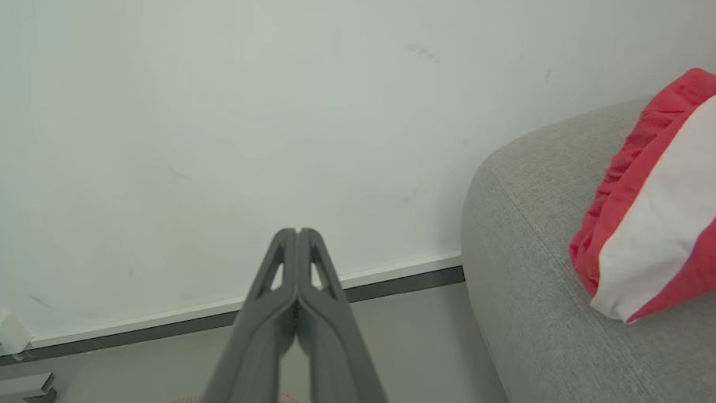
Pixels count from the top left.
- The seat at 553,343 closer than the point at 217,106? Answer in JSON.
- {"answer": true}
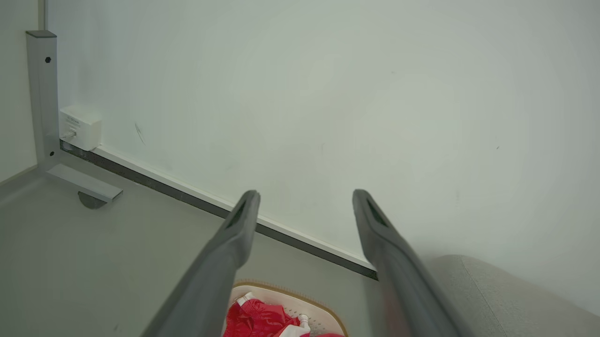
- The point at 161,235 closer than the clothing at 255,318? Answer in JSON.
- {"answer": false}
